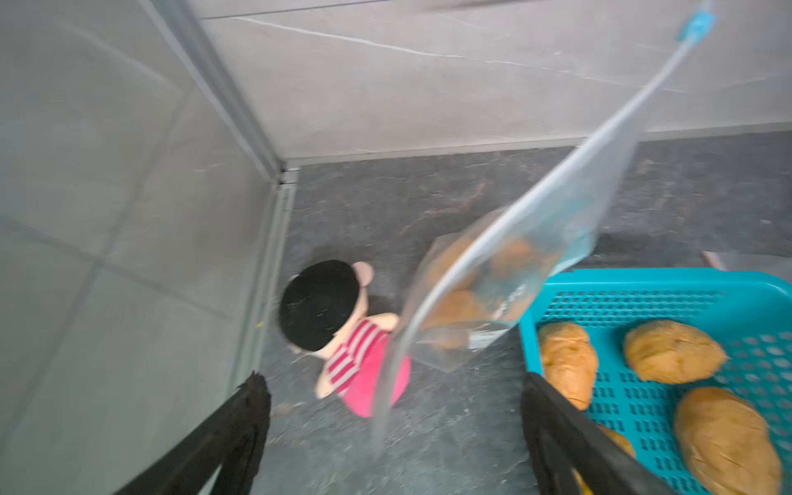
Does the pink plush doll at (326,324) lie closer than 300 mm to the tips of the claw?
yes

If the end effector travels 200 mm straight along where it's pointed, does it stop short of the teal basket at (716,294)?
no

Quick one: is the teal basket at (716,294) leftward of the tool tip?
no

